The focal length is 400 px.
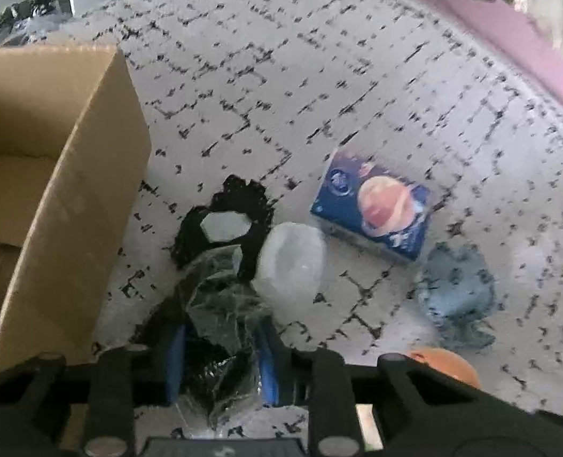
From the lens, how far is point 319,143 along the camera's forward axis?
0.916 ft

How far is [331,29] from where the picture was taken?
0.340m

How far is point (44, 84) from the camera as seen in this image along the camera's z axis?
176 millimetres

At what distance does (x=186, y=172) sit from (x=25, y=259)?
151 millimetres

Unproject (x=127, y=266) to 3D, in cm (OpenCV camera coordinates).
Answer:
(-8.7, 2.2, 21.2)

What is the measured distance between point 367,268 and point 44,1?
1.162 metres

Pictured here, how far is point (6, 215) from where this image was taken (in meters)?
0.204

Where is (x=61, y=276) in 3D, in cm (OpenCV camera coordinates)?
(-8.2, 1.8, 13.2)

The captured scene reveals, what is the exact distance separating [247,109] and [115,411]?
0.817 ft

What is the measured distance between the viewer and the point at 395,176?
0.245m

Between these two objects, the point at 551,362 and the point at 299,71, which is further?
the point at 299,71

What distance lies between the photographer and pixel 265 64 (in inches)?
12.04

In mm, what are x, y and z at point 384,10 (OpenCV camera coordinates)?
(116, -227, 366)

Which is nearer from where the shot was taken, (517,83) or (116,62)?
(116,62)

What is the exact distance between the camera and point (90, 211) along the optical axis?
0.152 meters

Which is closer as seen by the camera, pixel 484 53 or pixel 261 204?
pixel 261 204

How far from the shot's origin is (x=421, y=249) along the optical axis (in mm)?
228

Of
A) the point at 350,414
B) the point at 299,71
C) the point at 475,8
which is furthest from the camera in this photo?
the point at 475,8

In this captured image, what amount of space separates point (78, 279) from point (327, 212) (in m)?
0.141

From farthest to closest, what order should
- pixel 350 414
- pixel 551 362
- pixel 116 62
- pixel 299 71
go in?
1. pixel 299 71
2. pixel 551 362
3. pixel 116 62
4. pixel 350 414

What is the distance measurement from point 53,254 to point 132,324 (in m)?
0.084

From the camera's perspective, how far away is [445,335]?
21.8 cm

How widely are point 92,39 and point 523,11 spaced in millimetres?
569
